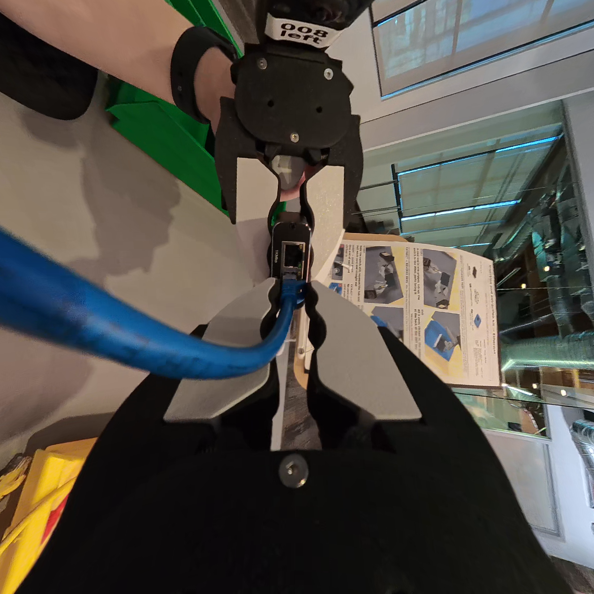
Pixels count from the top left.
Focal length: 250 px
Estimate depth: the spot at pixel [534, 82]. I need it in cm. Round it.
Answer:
244 cm
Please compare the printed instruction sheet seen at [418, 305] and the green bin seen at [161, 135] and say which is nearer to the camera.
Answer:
the green bin
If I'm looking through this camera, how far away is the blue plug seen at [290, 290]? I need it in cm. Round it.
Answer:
13 cm
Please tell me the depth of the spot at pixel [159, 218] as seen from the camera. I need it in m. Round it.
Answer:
0.38 m
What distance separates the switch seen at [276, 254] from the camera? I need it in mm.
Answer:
142 mm
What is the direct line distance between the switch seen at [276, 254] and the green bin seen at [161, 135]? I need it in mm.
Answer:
298 mm
